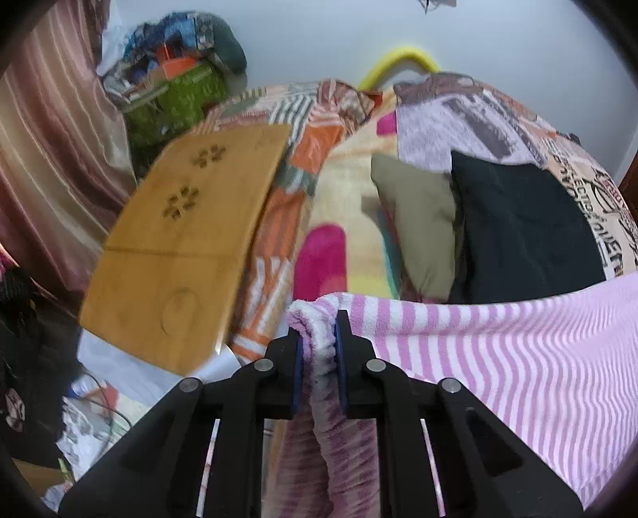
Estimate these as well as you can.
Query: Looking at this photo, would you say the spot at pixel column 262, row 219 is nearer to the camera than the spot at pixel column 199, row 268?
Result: no
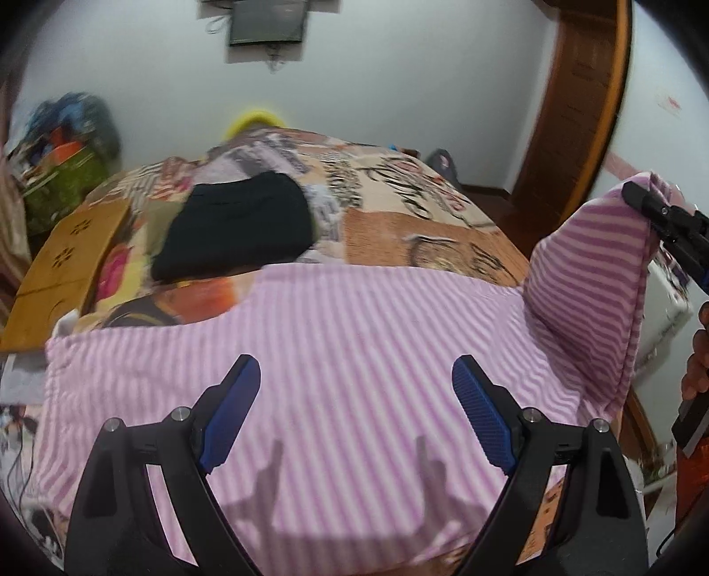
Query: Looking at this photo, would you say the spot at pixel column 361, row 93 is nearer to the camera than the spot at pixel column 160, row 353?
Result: no
